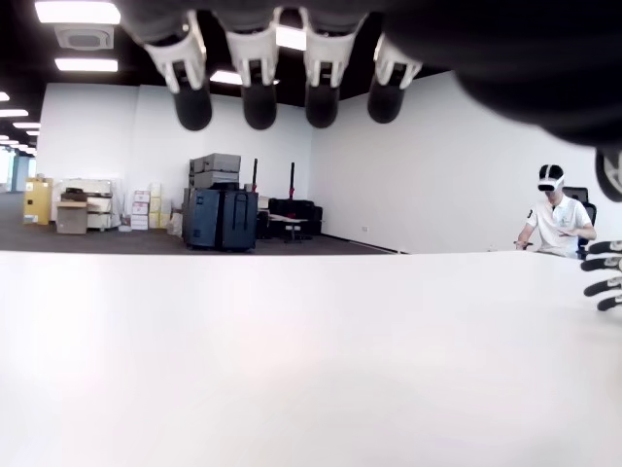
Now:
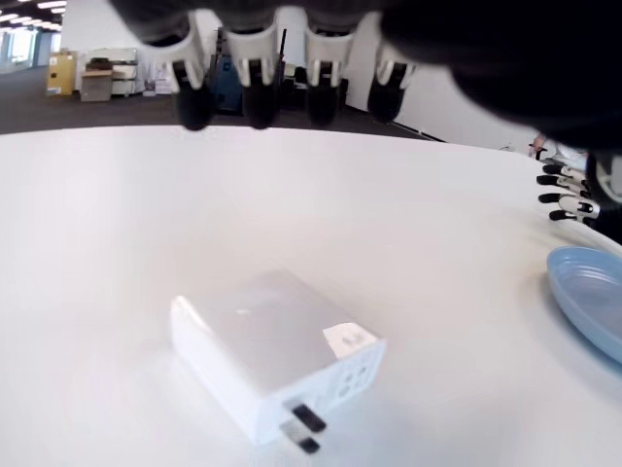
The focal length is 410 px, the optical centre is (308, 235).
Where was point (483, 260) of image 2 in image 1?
[575, 389]
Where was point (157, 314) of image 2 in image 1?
out of view
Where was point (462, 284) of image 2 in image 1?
[572, 437]
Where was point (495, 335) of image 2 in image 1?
out of view
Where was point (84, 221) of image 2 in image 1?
out of view
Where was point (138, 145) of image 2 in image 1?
[86, 278]
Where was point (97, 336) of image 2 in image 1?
out of view
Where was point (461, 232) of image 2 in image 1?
[529, 358]
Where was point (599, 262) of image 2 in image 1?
out of view
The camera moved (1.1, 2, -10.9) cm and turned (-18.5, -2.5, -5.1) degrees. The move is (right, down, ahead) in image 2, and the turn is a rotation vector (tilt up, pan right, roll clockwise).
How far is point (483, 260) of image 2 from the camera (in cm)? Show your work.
In image 1: (575, 389)
Lens distortion: too large to triangulate
Depth by eye ≈ 28.1 cm
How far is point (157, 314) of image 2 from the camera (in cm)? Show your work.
In image 1: out of view, so can't triangulate
Depth by eye ≈ 18.1 cm
